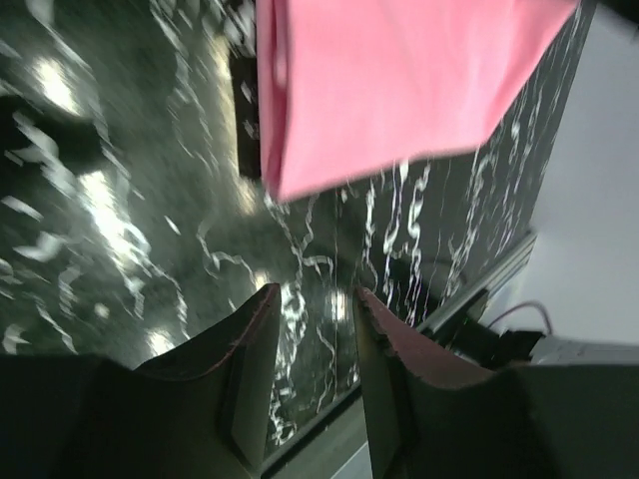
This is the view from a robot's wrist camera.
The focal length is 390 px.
Q1. Where in the image can you see the pink shirt?
A1. (x=400, y=80)

